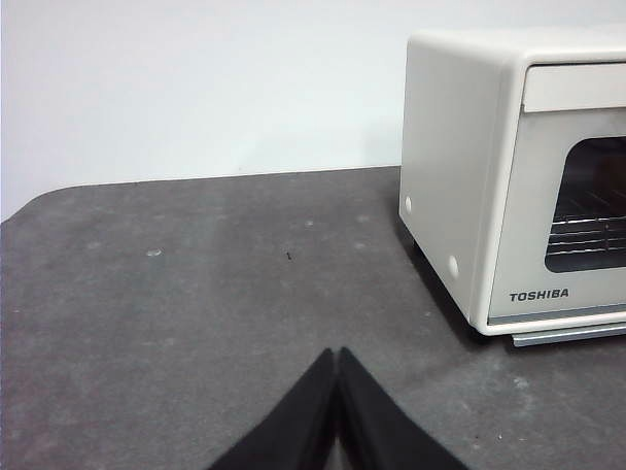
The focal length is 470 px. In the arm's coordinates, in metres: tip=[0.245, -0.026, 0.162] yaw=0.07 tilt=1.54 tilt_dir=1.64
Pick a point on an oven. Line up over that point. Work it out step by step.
Oven: at (484, 175)
Going straight down, the gripper lands: below the picture
Offset right in the picture ≈ 0.088 m
Offset up in the picture ≈ 0.176 m
Picture right, in the arm's axes = (cos(yaw), sin(yaw)) = (cos(0.07), sin(0.07)) = (0.998, 0.070)
Picture up, in the arm's axes = (-sin(yaw), cos(yaw)) = (-0.070, 0.998)
Move = offset right * picture right + offset up * picture up = 0.088 * (0.998, 0.070) + 0.176 * (-0.070, 0.998) = (0.076, 0.182) m
Goal = tip + move = (0.245, -0.026) + (0.076, 0.182) = (0.321, 0.156) m
Length of the move = sqrt(0.076^2 + 0.182^2) = 0.197 m
Lined up already (within 0.02 m)? 0.197 >= 0.02, so no
